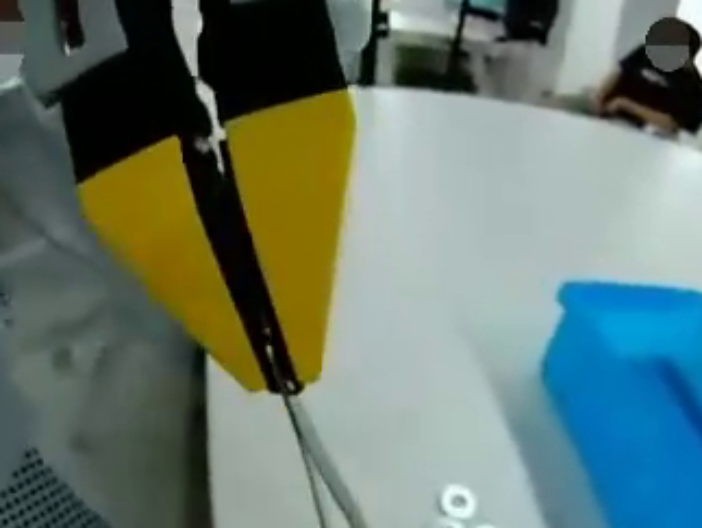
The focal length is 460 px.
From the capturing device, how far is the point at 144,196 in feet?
0.230

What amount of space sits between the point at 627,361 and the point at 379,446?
0.163 m

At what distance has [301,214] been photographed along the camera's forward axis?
7.1 cm

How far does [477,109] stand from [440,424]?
1.978ft

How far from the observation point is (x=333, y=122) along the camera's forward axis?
2.75 inches

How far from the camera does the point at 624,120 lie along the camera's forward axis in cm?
178.7

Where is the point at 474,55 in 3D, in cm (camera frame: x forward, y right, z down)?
(208.6, 59.0, -107.3)

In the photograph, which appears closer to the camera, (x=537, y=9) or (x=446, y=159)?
(x=446, y=159)

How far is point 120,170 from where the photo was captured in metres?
0.070

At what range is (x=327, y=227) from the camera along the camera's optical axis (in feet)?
0.233

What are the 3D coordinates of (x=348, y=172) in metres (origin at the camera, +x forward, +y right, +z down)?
(0.071, 0.000, -0.014)

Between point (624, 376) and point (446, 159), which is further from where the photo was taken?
point (446, 159)

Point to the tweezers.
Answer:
[342,505]

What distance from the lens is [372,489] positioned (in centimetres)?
16.8

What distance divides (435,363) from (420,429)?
0.140 ft

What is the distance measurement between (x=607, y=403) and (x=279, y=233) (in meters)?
0.165

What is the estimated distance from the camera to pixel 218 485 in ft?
0.539

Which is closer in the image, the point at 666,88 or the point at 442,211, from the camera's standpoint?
the point at 442,211
